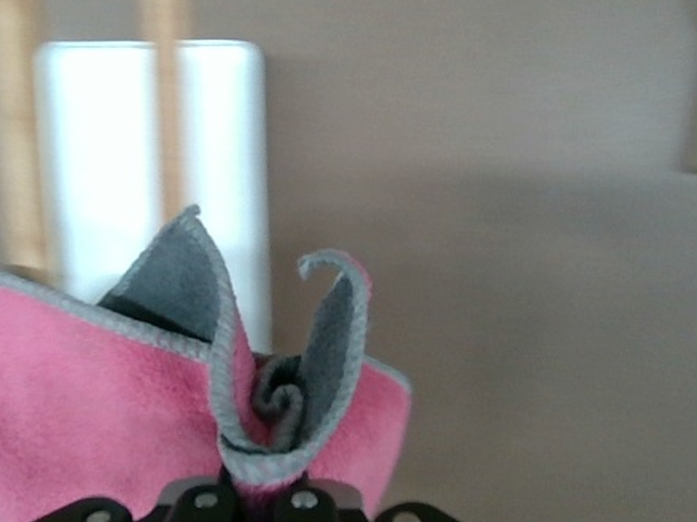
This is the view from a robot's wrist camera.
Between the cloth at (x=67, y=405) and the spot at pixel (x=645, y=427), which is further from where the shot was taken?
The spot at pixel (x=645, y=427)
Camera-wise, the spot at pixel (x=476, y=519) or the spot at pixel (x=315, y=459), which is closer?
The spot at pixel (x=315, y=459)
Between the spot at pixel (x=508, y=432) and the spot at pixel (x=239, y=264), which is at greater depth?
The spot at pixel (x=508, y=432)
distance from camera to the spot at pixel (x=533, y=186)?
338 mm
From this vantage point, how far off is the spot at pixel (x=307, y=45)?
311 mm
